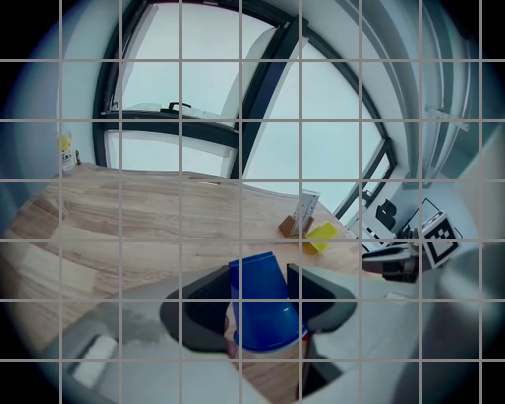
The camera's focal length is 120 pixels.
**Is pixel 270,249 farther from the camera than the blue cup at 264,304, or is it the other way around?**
Pixel 270,249

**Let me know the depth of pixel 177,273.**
Approximately 16.1 cm

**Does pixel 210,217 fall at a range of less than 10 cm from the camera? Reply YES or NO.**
NO

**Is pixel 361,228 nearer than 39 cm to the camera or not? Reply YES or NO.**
NO

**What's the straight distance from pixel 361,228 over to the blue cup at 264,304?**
Approximately 110.6 cm

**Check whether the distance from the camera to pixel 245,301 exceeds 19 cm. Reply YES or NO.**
NO

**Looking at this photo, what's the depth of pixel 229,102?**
Approximately 53.6 cm

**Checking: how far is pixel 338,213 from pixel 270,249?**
Approximately 177.9 cm

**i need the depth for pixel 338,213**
Approximately 158.0 cm

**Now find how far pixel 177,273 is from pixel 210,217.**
Approximately 15.7 cm

